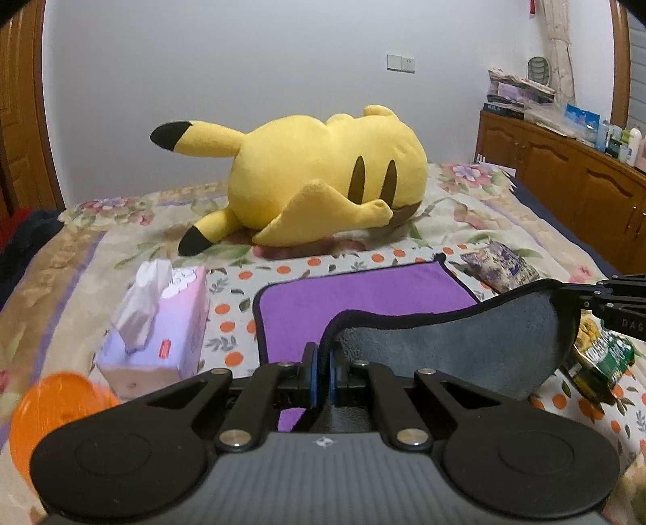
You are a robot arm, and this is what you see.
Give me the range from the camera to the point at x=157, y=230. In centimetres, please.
59.1 cm

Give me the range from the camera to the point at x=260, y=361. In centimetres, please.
30.0 cm

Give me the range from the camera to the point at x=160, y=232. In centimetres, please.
58.2 cm

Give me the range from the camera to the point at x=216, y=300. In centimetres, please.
38.6 cm

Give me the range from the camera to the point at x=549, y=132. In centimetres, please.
106.1 cm

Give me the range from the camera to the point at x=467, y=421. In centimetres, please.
6.2 cm

